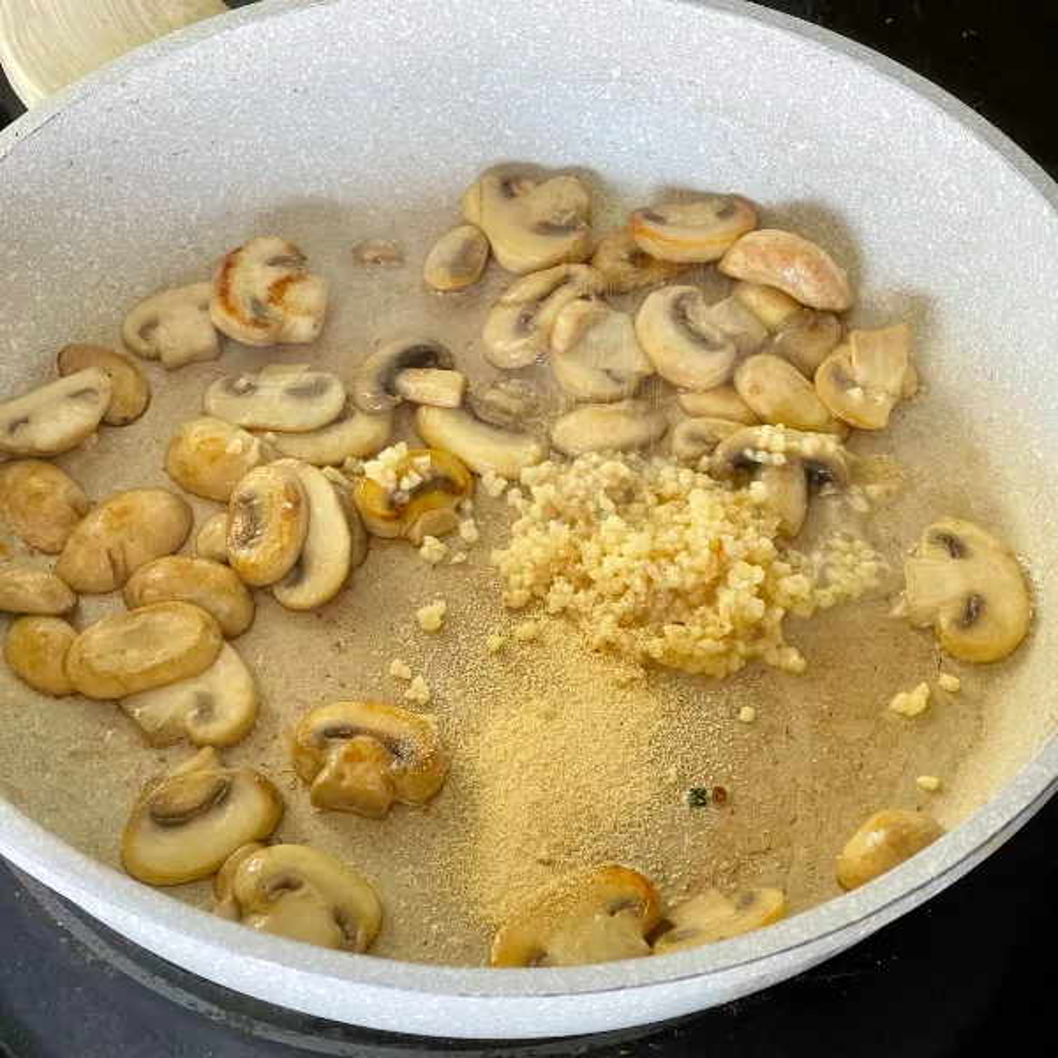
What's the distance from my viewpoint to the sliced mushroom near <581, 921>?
48.1 cm
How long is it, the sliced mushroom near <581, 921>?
4.0 cm
